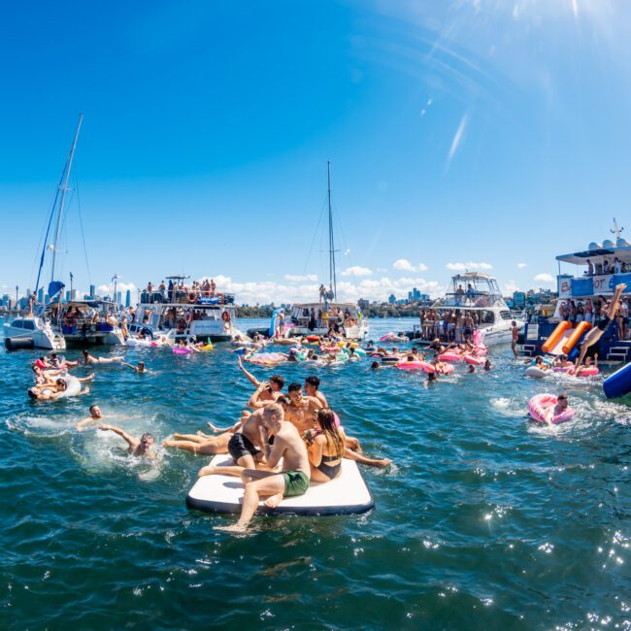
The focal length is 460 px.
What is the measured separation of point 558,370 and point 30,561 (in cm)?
2097

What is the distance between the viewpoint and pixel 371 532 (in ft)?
21.2

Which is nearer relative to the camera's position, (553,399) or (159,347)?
(553,399)

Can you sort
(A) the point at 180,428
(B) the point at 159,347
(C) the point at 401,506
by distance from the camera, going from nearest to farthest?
(C) the point at 401,506
(A) the point at 180,428
(B) the point at 159,347

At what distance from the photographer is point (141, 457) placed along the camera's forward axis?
9180mm

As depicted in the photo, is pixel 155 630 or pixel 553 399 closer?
pixel 155 630

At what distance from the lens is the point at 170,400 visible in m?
15.4

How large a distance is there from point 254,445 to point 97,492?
9.03 feet

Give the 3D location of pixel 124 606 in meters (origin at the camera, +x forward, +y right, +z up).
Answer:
(4.91, -2.04, -3.11)

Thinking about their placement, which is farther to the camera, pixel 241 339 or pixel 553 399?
pixel 241 339

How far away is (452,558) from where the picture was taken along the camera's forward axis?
5.93m

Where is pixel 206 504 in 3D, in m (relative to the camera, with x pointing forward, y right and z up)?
(6.64, -1.58, -2.73)

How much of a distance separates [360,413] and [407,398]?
2852mm

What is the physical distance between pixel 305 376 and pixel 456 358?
30.4 ft

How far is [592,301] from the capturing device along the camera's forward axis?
27406mm

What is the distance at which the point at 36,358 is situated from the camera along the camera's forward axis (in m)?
26.6

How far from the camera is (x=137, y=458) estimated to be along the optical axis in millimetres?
9164

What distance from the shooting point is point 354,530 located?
6.49 m

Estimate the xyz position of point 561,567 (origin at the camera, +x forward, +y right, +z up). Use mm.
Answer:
(5719, 3068, -3140)

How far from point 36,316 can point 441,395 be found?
31442mm

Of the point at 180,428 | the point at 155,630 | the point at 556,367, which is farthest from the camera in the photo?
the point at 556,367

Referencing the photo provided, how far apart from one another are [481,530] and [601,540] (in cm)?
157

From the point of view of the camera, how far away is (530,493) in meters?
7.85
